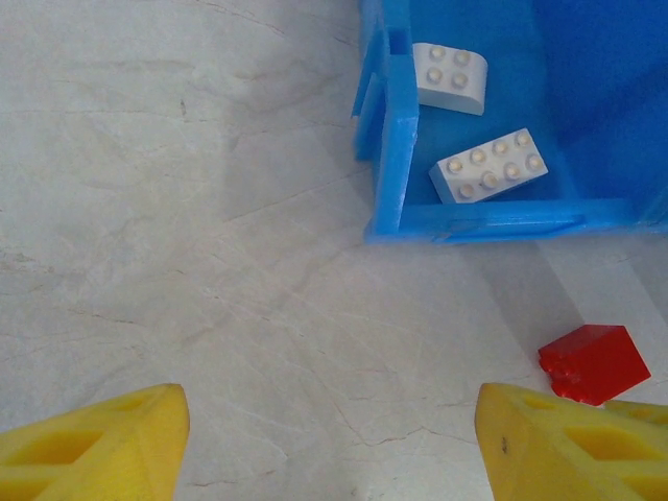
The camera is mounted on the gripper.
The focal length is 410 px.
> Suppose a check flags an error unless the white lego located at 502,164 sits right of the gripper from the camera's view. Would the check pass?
yes
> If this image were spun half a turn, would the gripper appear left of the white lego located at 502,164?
no
